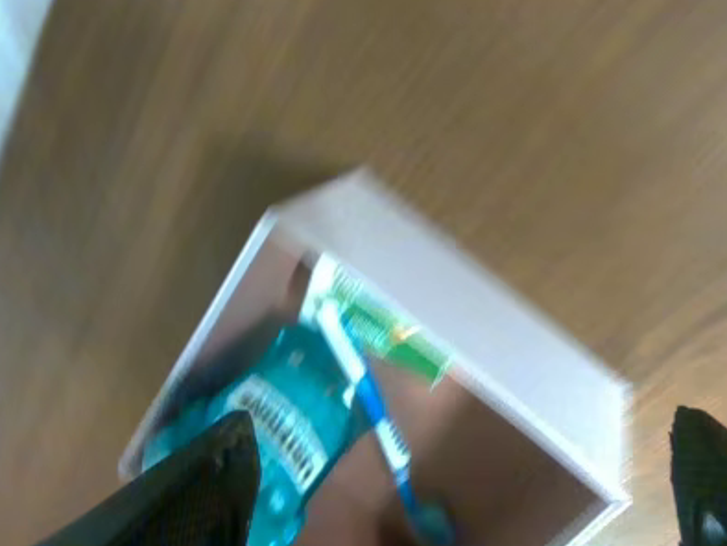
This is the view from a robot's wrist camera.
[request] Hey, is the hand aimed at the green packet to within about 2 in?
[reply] no
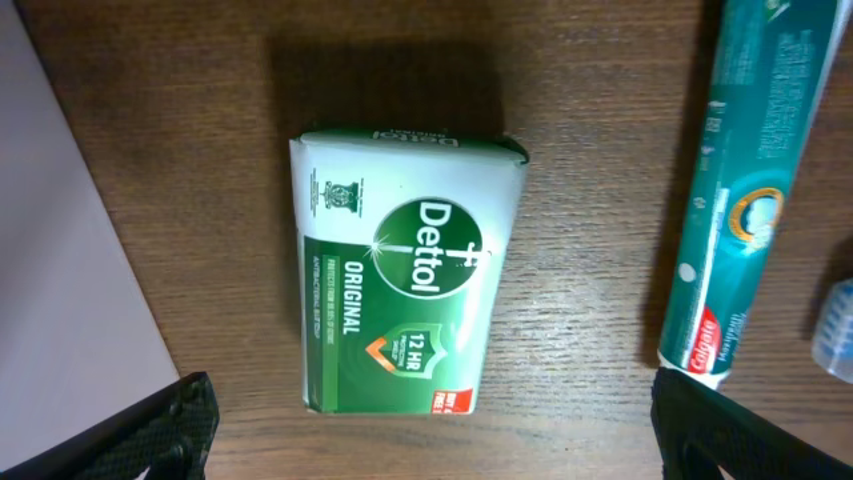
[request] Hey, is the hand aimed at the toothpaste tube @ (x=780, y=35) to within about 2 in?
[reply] no
